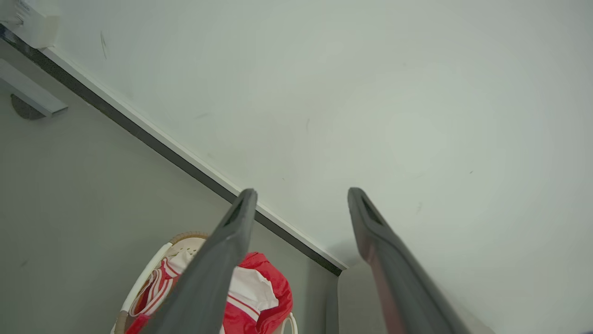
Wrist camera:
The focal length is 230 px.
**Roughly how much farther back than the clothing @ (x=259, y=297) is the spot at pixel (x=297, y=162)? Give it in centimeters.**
19.7 centimeters

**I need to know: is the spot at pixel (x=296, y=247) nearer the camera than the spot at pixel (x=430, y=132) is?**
no

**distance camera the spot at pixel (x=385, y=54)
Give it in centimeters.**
47.2 centimeters

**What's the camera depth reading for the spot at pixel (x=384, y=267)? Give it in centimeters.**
7.0 centimeters

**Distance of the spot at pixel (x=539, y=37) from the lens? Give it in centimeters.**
41.7 centimeters

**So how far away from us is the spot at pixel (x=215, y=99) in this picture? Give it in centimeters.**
55.6 centimeters

